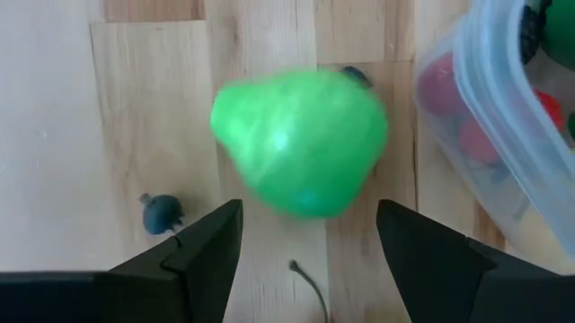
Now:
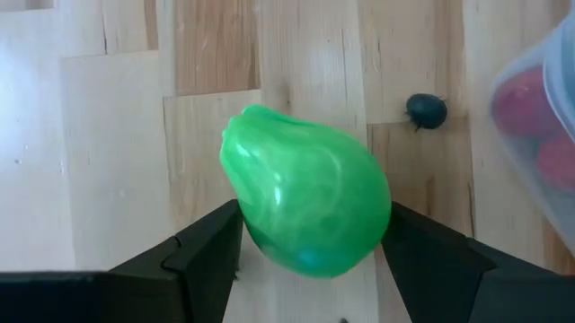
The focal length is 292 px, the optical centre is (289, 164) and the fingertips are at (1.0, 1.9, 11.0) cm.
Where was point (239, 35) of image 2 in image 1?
out of view
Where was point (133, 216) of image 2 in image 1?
[60, 161]
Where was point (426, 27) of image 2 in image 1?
out of view
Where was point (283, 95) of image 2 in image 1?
[230, 28]
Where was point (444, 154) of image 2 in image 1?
[391, 97]
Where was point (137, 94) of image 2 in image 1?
[55, 16]
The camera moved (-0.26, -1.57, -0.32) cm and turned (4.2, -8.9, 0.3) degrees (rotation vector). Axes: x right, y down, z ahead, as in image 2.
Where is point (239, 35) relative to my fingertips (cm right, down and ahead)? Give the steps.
Match in image 1: out of view, so can't triangulate
Estimated depth: about 12.3 cm
Right of the camera = (x - centre x) * depth / focal length = (239 - 289) * 12.3 / 292 = -2.1 cm
Down from the camera = (y - centre y) * depth / focal length = (35 - 164) * 12.3 / 292 = -5.4 cm
From the fingertips = (right, down, depth) - fingertips = (-2.1, -5.4, 12.3) - (1.0, 1.9, 11.0) = (-3.1, -7.3, 1.3) cm
Would closing now pinch that exact spot? no
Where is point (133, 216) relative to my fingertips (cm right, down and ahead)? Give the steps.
Match in image 1: (60, 161)
Lens distortion: small
Corrected for the turn = (60, 161) rotated by (-4.2, 8.9, -0.3) degrees = (125, 183)
Shift in y = 183 - 216 = -33 px
Pixels from centre = 183 - 164 = 19 px
Depth = (focal length * move down - pixels from centre * move ahead) / shift = (292 * (-1.57) - 19 * (-0.32)) / (-33) = (-458.44 - (-6.08)) / (-33) = -452.36 / (-33) = 13.7 cm
Right of the camera = (x - centre x) * depth / focal length = (133 - 289) * 13.7 / 292 = -7.3 cm
Down from the camera = (y - centre y) * depth / focal length = (216 - 164) * 13.7 / 292 = 2.4 cm
From the fingertips = (right, down, depth) - fingertips = (-7.3, 2.4, 13.7) - (1.0, 1.9, 11.0) = (-8.3, 0.5, 2.7) cm
Would closing now pinch that exact spot? no
